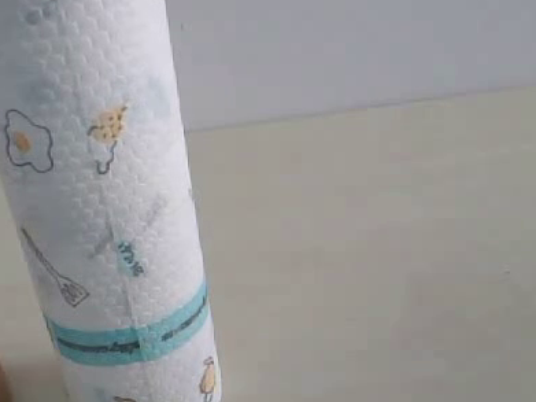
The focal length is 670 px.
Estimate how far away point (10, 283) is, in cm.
50.3
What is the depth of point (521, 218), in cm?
47.7
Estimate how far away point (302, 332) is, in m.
0.409
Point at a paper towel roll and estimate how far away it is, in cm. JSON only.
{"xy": [69, 62], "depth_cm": 23.7}
